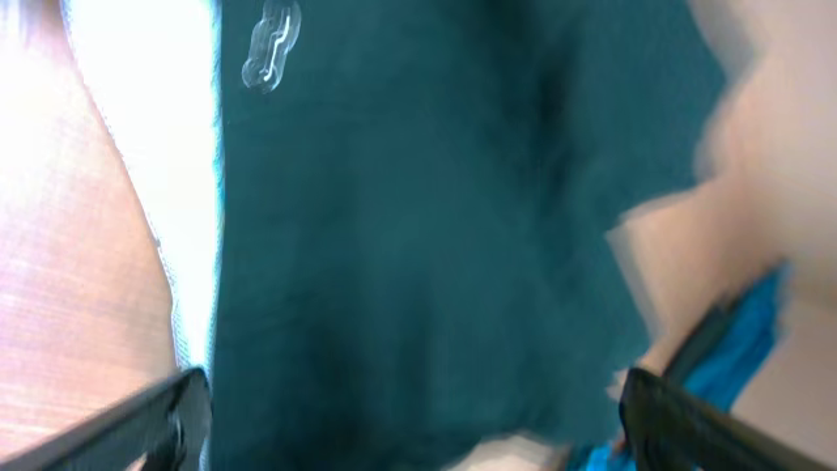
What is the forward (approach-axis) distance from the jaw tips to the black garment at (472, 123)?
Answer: The forward offset of the black garment at (472, 123) from the gripper's fingertips along the gripper's axis is 0.205 m.
